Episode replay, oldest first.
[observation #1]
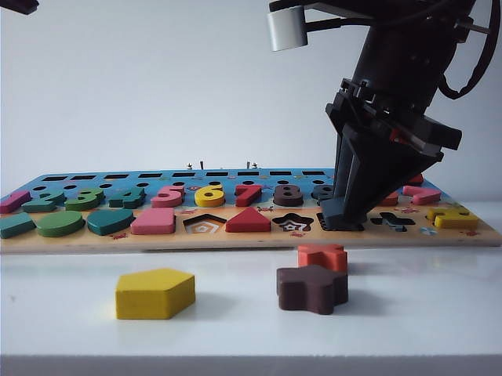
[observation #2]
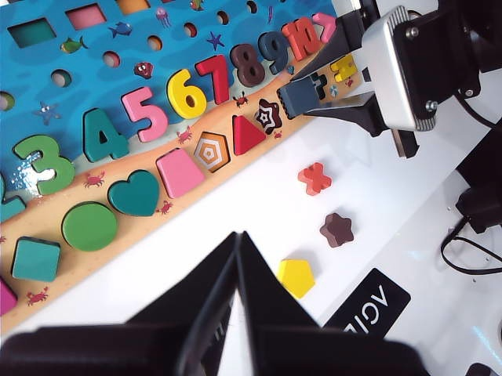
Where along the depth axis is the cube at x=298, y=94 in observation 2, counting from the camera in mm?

roughly 353 millimeters

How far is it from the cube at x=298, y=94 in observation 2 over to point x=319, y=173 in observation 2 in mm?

roughly 82 millimeters

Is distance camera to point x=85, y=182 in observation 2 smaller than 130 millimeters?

no

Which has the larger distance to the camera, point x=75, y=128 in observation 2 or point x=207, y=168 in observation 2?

point x=207, y=168 in observation 2

